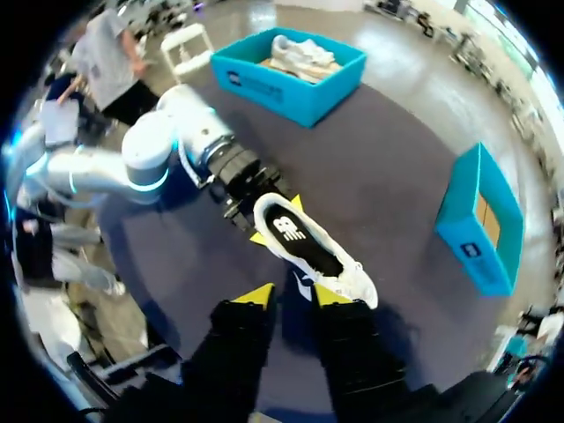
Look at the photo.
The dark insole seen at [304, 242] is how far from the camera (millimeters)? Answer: 326 millimeters.
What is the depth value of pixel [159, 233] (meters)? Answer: 0.363 meters.
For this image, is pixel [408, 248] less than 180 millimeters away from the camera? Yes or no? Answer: No.
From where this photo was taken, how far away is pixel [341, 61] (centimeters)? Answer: 42.5 centimeters.
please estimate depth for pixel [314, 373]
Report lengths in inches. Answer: 11.7 inches.
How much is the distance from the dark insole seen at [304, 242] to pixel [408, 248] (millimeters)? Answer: 250 millimeters.
